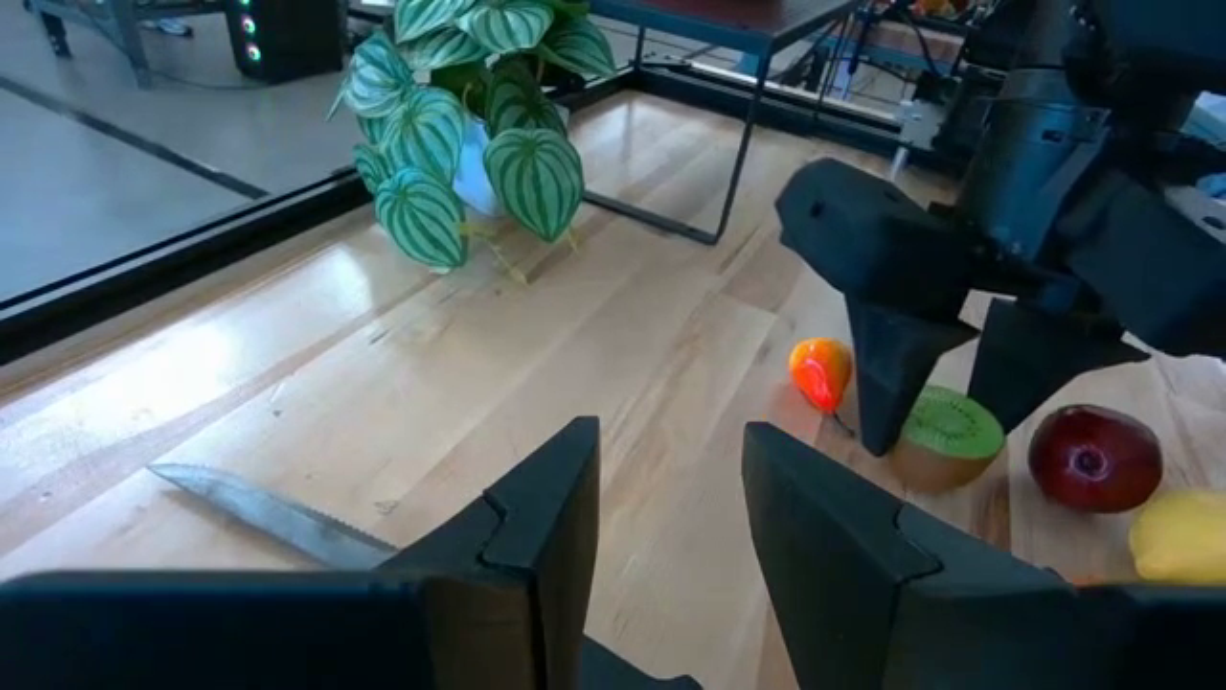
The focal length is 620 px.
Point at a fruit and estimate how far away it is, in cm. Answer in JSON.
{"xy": [951, 441], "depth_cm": 26.5}
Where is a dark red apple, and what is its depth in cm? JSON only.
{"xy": [1096, 451], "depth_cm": 26.2}
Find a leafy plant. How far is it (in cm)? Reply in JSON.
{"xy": [487, 45], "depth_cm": 34.2}
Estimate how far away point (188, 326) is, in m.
0.30
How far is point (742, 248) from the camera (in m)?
0.45
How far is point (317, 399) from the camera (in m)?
0.27
